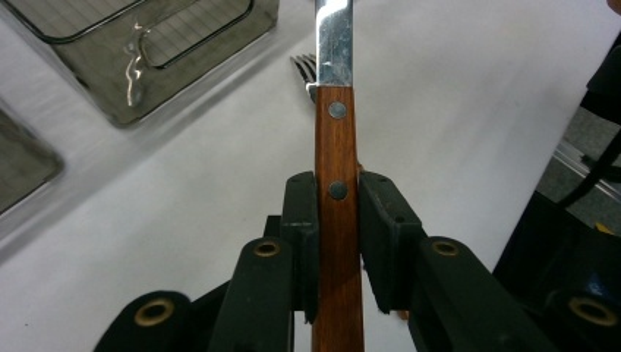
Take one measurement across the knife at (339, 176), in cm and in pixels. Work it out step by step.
True size ≈ 1.2 cm
Endpoints: (315, 176), (356, 176)
Size in the image = 356 - 315 = 41 px
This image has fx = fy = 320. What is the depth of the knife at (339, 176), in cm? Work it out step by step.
Distance from the camera = focal length * true size / size in the image = 320 * 1.2 / 41 = 9.4 cm
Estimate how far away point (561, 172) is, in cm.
107.7
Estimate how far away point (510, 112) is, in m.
0.267
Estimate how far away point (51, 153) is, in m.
0.189
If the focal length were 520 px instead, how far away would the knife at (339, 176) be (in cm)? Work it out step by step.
Distance from the camera = focal length * true size / size in the image = 520 * 1.2 / 41 = 15.2 cm
